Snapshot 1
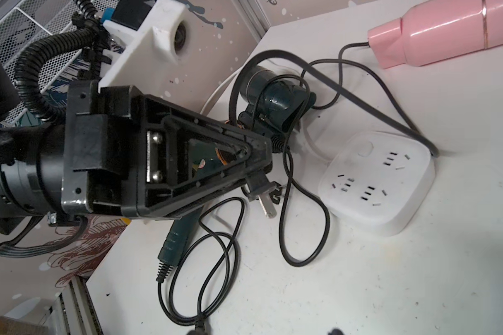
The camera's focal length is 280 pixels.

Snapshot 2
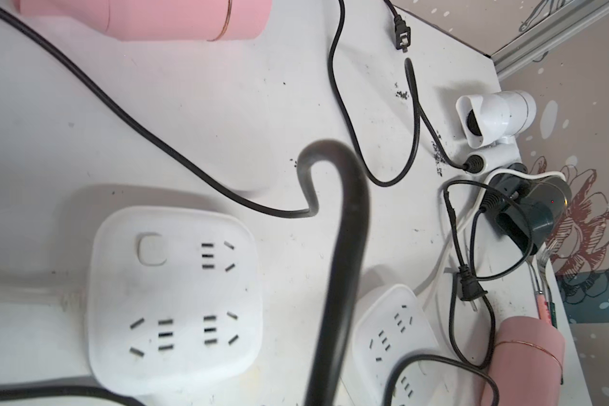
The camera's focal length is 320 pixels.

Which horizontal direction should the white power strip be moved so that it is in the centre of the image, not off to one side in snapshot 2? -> right
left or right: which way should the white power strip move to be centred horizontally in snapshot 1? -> left
